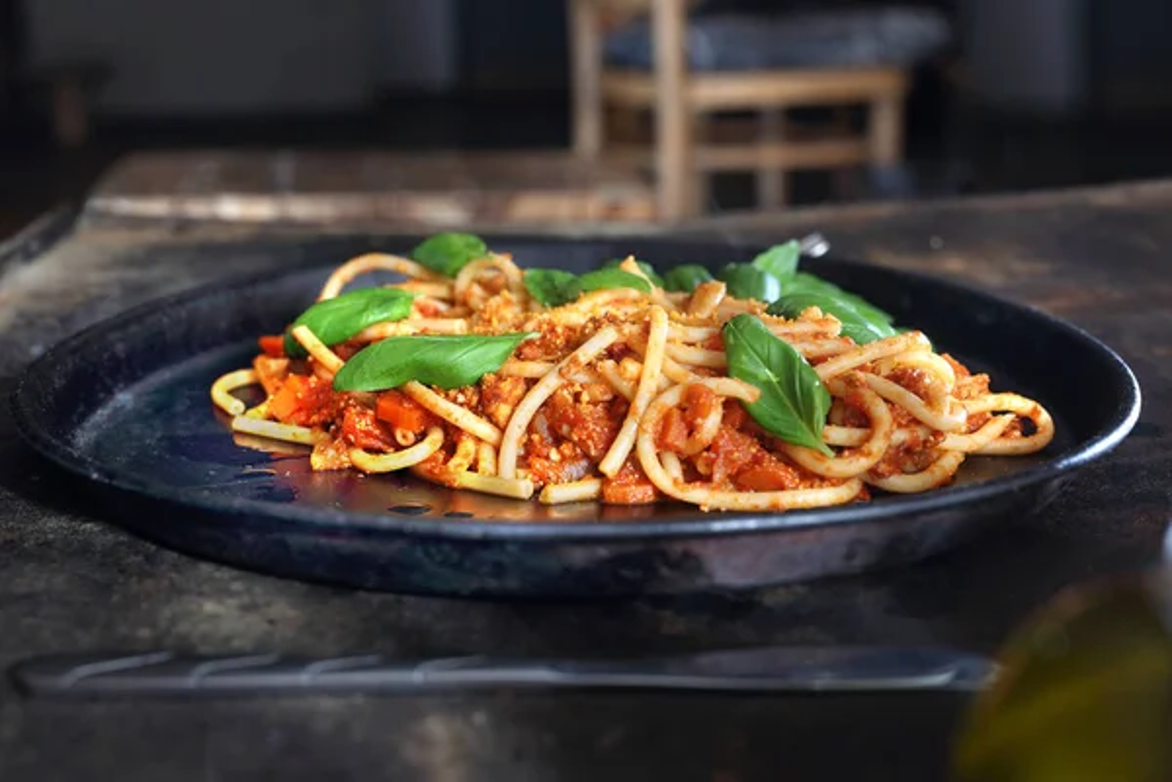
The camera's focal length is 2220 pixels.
The basil leaf at 426,360, length end to end? Use a full sentence.
=> Measured along its longest side, the basil leaf at 426,360 is about 5.2 cm.
distance from camera to the basil leaf at 426,360? Use a full sentence.
=> From the look of it, the basil leaf at 426,360 is 55.7 cm from the camera.
If you measured the pasta dish with a tape, what would you get along its longest side? Use a full sentence.
=> The span of the pasta dish along its longest direction is 21.0 cm.
What distance separates the plate of pasta at 579,413 from the camera? Use a full sentence.
=> The camera's distance to the plate of pasta at 579,413 comes out to 55.8 cm.
Please, the length of the plate of pasta at 579,413? Use a full sentence.
=> From one end to the other, the plate of pasta at 579,413 is roughly 28.3 cm.
